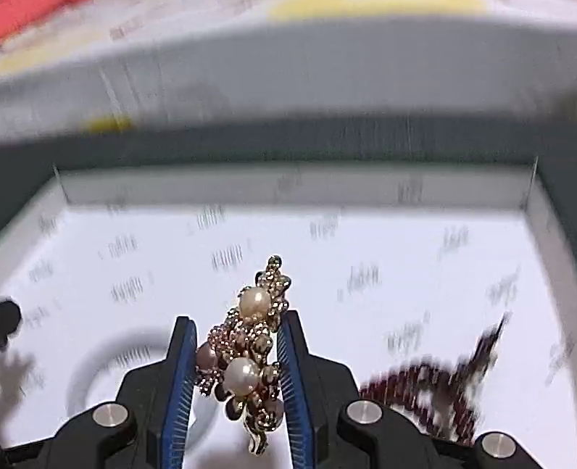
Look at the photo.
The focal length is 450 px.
Question: The spot at pixel 7,142 vs the gold pearl brooch near 248,364, which is nearer the lens?
Answer: The gold pearl brooch near 248,364

Question: What's the camera depth reading for the white tray near 449,196?
Answer: 25.3 cm

Question: How far from the camera would you say the spot at pixel 84,258 is?
Answer: 26.5 cm

